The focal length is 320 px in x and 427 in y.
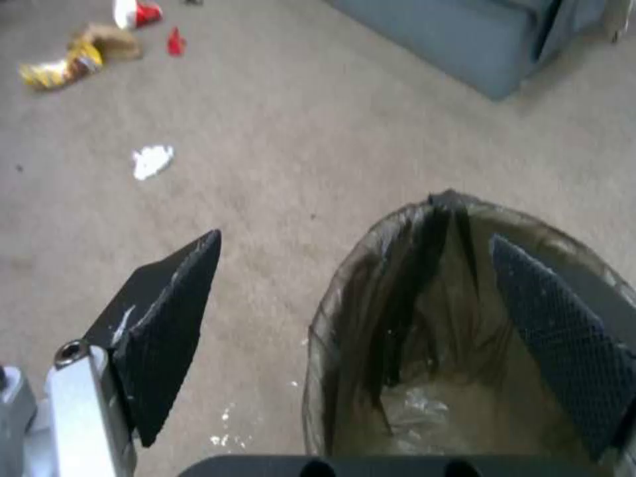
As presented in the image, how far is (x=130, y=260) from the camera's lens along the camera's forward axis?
1.899ft

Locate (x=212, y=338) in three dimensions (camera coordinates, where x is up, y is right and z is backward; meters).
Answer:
(-0.107, -0.162, -0.499)

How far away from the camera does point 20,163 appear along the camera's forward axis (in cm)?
71.7

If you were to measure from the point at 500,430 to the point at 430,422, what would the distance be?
77 millimetres

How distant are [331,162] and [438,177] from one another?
0.227m

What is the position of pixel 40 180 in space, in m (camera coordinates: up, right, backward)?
(0.105, -0.593, -0.687)

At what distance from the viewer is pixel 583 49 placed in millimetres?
933

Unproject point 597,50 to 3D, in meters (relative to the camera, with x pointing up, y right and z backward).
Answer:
(0.426, 0.809, -0.931)

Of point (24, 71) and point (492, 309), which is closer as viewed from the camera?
point (492, 309)

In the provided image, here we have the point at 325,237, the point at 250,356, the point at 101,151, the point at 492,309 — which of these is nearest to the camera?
the point at 492,309

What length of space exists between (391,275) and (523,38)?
649 mm

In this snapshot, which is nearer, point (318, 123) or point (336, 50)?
point (318, 123)

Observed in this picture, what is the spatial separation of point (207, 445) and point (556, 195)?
0.716 meters

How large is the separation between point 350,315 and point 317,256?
0.310 meters

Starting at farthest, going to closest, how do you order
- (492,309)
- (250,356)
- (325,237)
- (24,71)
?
(24,71), (325,237), (250,356), (492,309)

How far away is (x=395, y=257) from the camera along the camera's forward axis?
0.961 ft

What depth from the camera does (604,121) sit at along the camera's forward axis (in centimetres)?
76.4

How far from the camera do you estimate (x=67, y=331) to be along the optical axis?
1.660ft

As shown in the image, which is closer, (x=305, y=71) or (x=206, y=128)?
(x=206, y=128)

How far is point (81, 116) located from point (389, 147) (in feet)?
2.510

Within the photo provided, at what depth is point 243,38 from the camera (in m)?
1.021

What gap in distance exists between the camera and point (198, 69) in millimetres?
922

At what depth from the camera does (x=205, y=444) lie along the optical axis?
42.2 cm
